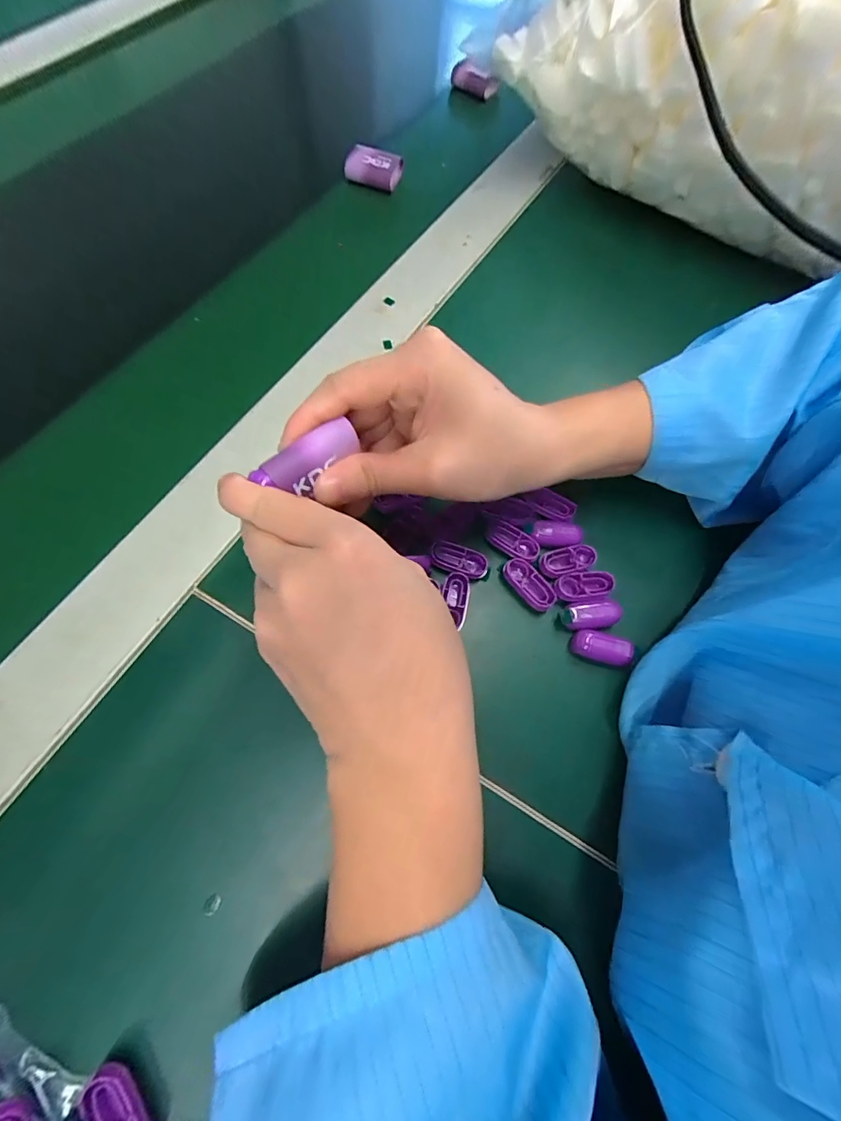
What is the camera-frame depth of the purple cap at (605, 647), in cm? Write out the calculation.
Edges: (570, 640), (634, 657)
Physical span parallel to the image plane ~ 3.6 cm
Span in the image = sqrt((634 - 570)**2 + (657 - 640)**2) = 66 px
Focal length ~ 450 px
Depth = focal length * physical span / span in the image = 450 * 3.6 / 66 = 24.5 cm
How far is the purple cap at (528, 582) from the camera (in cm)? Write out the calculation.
Edges: (506, 561), (550, 608)
Physical span parallel to the image plane ~ 3.7 cm
Span in the image = sqrt((550 - 506)**2 + (608 - 561)**2) = 64 px
Depth = focal length * physical span / span in the image = 450 * 3.7 / 64 = 26.0 cm
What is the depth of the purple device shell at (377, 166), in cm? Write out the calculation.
Edges: (345, 160), (401, 176)
Physical span parallel to the image plane ~ 5.0 cm
Span in the image = sqrt((401 - 345)**2 + (176 - 160)**2) = 58 px
Depth = focal length * physical span / span in the image = 450 * 5.0 / 58 = 38.8 cm
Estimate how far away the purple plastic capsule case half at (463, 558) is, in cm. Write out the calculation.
Edges: (430, 552), (488, 569)
Physical span parallel to the image plane ~ 3.5 cm
Span in the image = sqrt((488 - 430)**2 + (569 - 552)**2) = 60 px
Depth = focal length * physical span / span in the image = 450 * 3.5 / 60 = 26.2 cm
